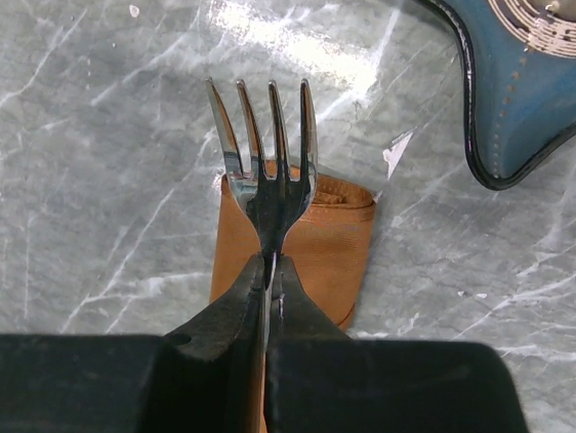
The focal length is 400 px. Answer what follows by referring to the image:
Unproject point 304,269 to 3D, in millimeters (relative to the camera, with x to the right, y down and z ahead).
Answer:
(10, 30, 232)

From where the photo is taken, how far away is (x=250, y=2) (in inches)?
8.74

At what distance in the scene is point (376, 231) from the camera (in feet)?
0.78

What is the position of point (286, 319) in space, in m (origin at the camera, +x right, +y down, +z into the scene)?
(0.000, 0.022, 0.088)

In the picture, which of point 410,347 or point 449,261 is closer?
point 410,347

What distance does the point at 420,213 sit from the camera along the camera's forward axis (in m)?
0.23

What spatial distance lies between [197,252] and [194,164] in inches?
2.37

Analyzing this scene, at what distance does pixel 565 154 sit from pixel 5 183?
1.208ft

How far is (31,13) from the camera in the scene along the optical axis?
25.8cm

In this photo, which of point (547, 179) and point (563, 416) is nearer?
point (547, 179)

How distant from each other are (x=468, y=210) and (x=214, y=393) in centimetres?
20.4

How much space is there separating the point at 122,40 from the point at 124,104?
1.51 inches

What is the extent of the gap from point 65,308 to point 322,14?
0.29m

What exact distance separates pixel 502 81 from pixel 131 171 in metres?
0.22

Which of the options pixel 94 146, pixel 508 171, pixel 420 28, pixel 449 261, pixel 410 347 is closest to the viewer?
pixel 410 347

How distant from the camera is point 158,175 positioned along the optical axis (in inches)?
10.46

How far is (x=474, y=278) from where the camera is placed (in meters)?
0.23

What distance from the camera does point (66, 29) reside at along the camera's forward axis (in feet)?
0.84

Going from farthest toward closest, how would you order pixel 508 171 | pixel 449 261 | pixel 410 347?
pixel 449 261 → pixel 508 171 → pixel 410 347

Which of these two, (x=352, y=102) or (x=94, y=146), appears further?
(x=94, y=146)

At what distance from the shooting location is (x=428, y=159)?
0.22 m

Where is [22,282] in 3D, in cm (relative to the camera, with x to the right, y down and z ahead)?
(-21.8, 5.4, 32.5)

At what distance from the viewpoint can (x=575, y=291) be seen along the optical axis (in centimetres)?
21.8
